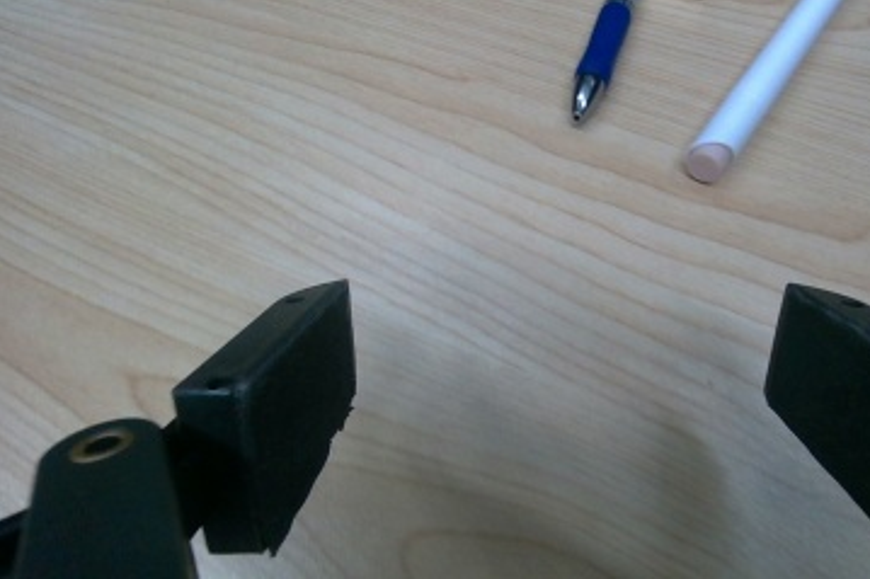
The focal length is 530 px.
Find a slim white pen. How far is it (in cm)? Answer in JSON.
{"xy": [757, 90], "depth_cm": 15.8}
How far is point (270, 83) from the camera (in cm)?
17.7
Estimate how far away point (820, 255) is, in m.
0.14
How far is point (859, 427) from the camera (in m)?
0.07
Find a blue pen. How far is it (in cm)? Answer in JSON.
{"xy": [604, 64], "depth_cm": 16.7}
